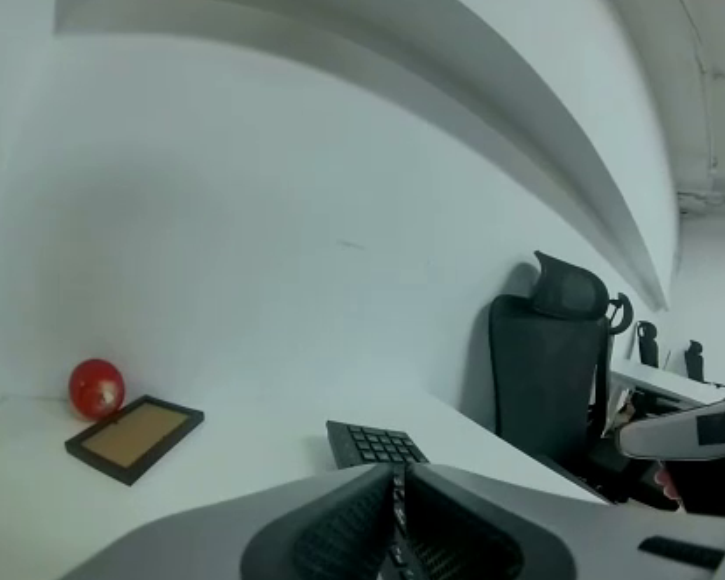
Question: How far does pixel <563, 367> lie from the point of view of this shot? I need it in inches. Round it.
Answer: Looks like 26 inches.

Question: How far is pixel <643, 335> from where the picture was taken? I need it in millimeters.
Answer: Its depth is about 1776 millimeters.

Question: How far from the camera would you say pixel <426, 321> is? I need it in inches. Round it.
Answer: I'd estimate 23 inches.

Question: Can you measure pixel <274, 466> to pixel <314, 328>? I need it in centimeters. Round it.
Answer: My estimate is 24 centimeters.

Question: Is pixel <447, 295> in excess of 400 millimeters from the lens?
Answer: Yes.

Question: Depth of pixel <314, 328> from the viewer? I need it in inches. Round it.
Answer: Roughly 19 inches.

